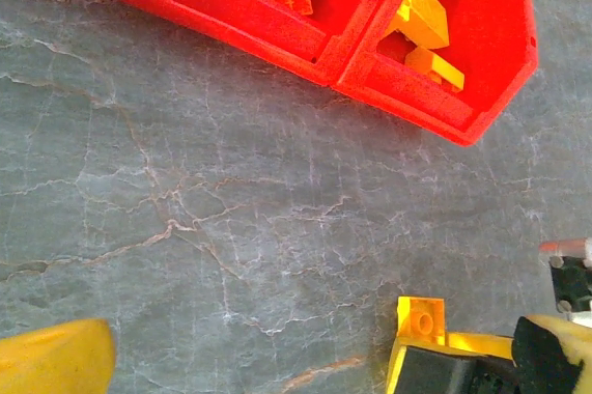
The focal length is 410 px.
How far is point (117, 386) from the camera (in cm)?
17.5
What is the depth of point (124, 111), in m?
0.198
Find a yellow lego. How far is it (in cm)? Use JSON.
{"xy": [426, 62], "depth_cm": 27.8}
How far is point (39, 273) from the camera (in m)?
0.168
